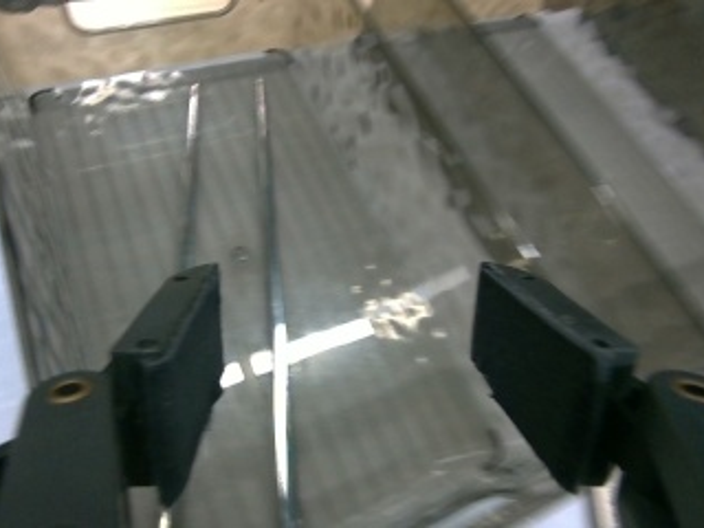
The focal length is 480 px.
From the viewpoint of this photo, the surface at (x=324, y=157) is 259 mm away.
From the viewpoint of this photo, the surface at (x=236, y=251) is 221 mm away.
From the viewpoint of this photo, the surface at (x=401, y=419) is 204 mm away.
